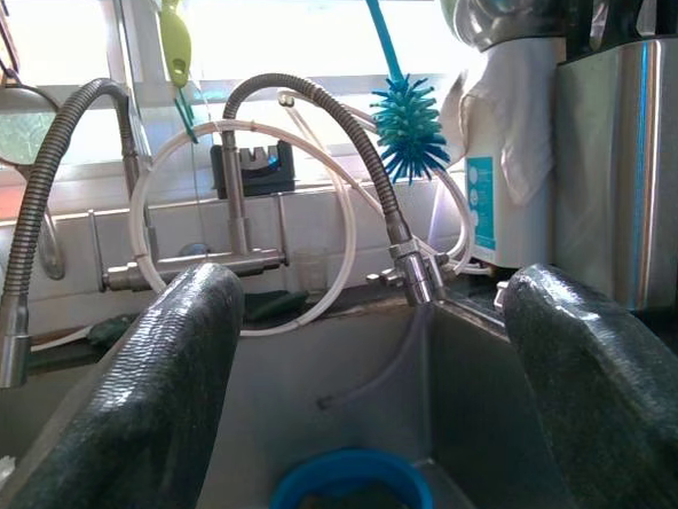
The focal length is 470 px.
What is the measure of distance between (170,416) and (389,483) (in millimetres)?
479

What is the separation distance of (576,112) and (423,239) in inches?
8.24

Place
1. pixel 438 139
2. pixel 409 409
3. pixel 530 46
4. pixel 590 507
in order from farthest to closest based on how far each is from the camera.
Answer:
pixel 409 409 > pixel 530 46 > pixel 438 139 > pixel 590 507

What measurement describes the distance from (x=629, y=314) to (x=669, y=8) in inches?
16.69

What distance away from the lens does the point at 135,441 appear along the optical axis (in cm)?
5.5

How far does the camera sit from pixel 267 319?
46.7 cm

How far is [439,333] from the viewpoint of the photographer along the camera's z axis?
0.49m

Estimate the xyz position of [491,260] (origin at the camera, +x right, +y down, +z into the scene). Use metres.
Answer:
(0.163, 0.007, 0.482)

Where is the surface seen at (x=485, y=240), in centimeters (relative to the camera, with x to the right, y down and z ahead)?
(15.9, -1.5, 49.5)

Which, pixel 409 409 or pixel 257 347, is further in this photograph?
pixel 409 409

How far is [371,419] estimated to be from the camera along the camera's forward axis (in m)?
0.52

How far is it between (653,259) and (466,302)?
164mm

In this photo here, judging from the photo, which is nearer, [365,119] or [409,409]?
[365,119]

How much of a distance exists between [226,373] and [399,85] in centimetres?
34.0

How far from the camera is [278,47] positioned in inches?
22.81

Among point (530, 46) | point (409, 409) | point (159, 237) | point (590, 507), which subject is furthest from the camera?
point (409, 409)

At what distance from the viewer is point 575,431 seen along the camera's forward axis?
71mm

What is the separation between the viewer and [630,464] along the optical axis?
0.195 ft

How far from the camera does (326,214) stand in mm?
530

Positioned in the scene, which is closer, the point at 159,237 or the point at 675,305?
the point at 675,305

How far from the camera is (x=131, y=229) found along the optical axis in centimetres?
42.6

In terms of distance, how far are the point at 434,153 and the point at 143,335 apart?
330 millimetres

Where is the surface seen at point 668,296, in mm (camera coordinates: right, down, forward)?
(275, 35, 372)
